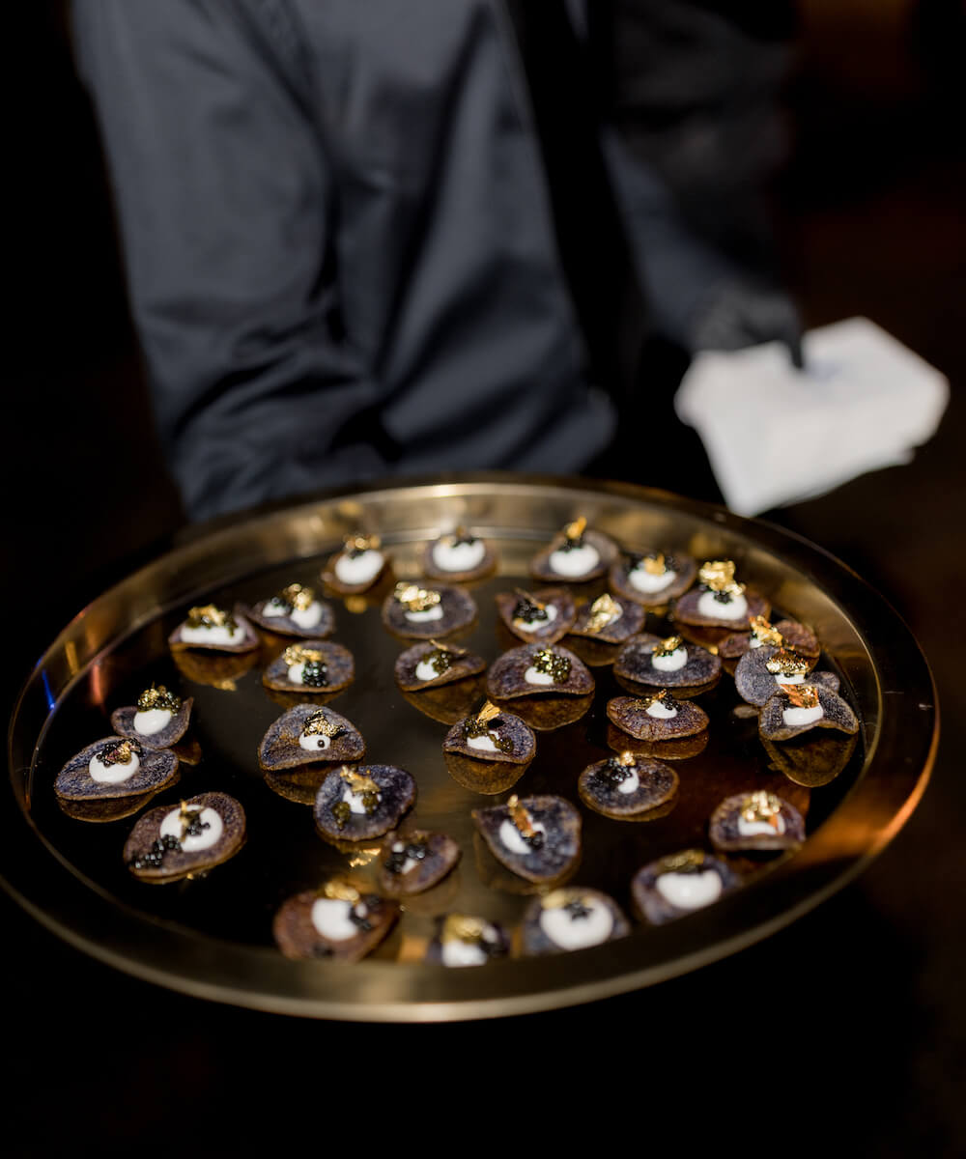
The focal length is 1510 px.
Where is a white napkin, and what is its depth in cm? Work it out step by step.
Location: (809, 412)
Endpoints: (700, 434), (947, 384)
Apparent span = √((947 - 700)² + (434 - 384)²) = 252 px
Real span ≈ 14.0 cm
Distance = focal length · real span / apparent span = 1510 · 14.0 / 252 = 83.9 cm
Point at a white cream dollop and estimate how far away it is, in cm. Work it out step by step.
Location: (578, 925)
Endpoints: (541, 928), (612, 922)
Apparent span = √((612 - 541)² + (928 - 922)²) = 71 px
Real span ≈ 2.2 cm
Distance = focal length · real span / apparent span = 1510 · 2.2 / 71 = 46.8 cm
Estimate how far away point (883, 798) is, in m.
0.465
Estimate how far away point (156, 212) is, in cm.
67.3
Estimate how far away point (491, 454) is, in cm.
78.0
